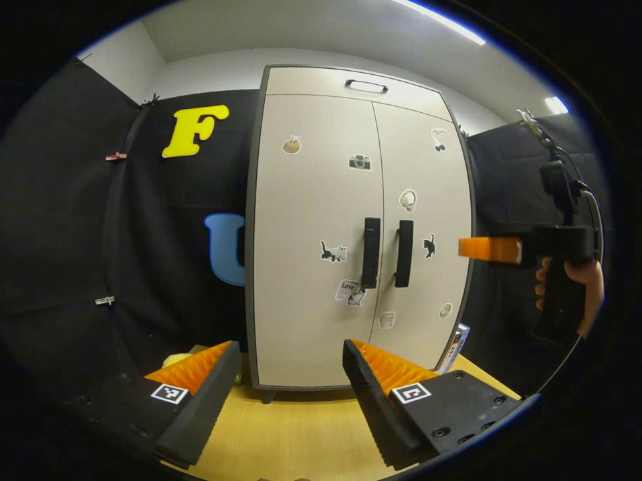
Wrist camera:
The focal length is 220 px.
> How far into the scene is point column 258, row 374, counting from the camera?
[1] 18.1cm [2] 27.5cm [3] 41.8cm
3
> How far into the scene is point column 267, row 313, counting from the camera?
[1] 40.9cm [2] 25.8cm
1
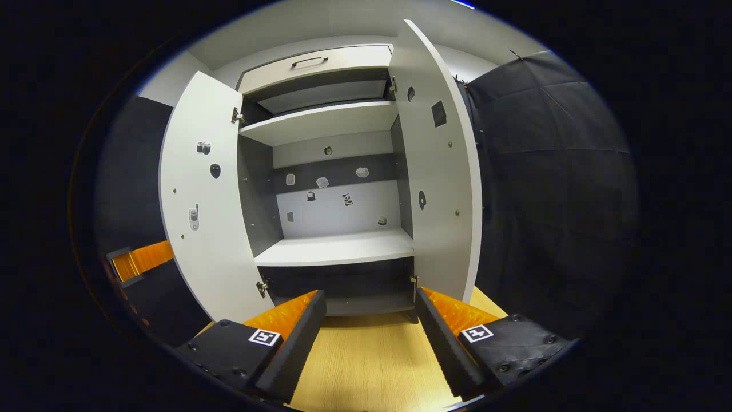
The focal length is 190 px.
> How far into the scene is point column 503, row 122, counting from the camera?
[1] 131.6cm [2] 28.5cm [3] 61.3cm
3
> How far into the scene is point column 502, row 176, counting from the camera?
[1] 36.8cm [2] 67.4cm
2
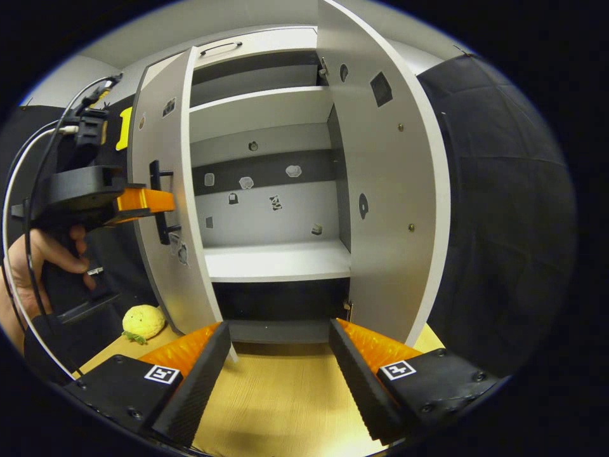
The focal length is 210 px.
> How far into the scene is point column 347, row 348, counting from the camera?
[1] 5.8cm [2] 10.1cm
2
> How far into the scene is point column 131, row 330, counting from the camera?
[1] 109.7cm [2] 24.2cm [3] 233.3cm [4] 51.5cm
2
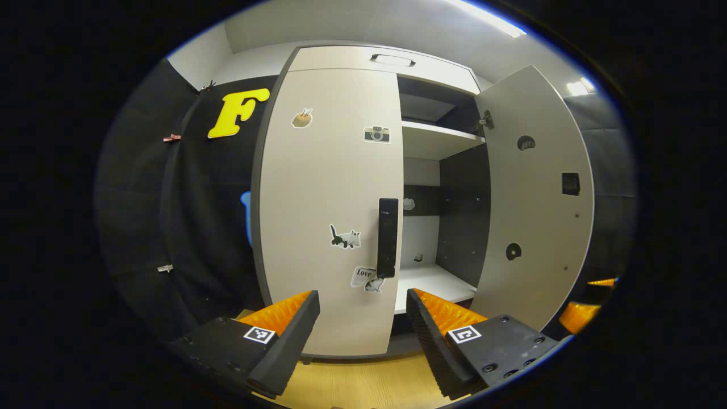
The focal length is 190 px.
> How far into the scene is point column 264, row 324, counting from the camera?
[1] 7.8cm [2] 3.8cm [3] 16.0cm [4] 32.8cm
1
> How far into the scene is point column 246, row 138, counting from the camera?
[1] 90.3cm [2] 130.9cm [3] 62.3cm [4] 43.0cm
3
